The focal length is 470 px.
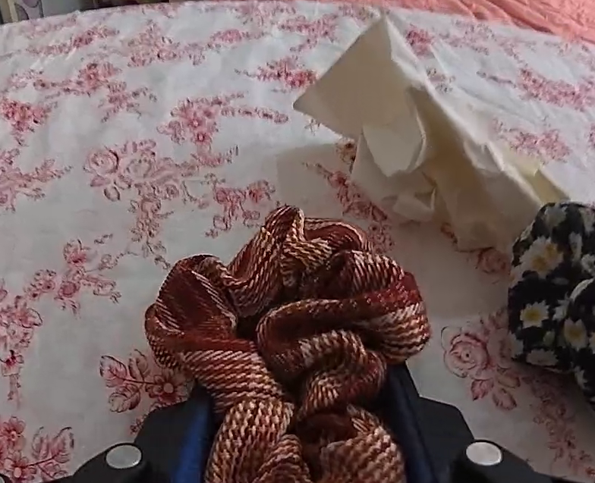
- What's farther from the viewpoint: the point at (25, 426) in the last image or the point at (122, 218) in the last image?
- the point at (122, 218) in the last image
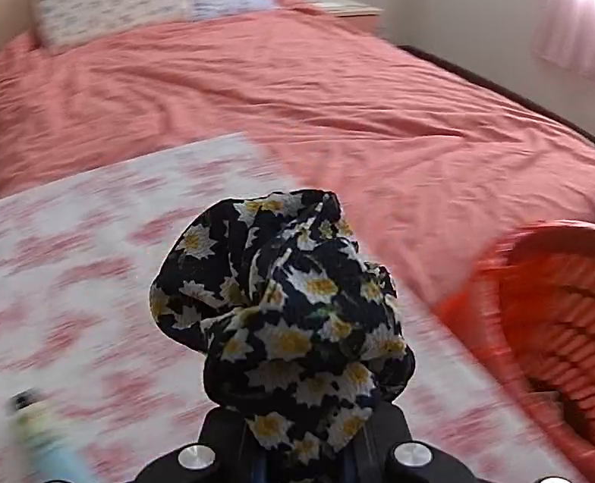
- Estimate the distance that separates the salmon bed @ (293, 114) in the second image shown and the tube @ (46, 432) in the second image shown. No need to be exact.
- 105cm
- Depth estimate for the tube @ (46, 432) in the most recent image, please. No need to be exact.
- 21cm
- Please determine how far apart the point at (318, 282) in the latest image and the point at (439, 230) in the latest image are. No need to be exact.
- 72cm
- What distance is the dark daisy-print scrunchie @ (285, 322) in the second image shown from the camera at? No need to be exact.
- 8cm
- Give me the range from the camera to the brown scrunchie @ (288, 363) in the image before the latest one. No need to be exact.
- 10cm
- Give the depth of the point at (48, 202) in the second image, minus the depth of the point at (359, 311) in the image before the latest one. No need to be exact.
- 28cm
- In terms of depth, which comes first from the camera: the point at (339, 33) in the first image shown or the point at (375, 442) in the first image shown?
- the point at (375, 442) in the first image shown
